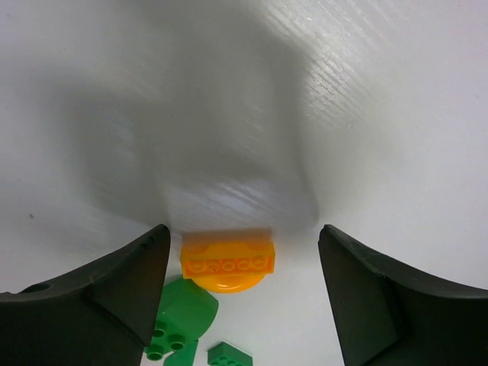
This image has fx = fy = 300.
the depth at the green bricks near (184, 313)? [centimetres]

Somewhere near 16.3 centimetres.

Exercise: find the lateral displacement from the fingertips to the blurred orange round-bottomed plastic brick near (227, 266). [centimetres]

Around 0.8 centimetres to the left.

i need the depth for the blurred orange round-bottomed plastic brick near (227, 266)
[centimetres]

Depth: 15.3 centimetres.

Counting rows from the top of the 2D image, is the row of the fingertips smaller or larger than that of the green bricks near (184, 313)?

The row number is smaller for the fingertips.

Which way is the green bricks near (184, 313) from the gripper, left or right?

Left, that's it.

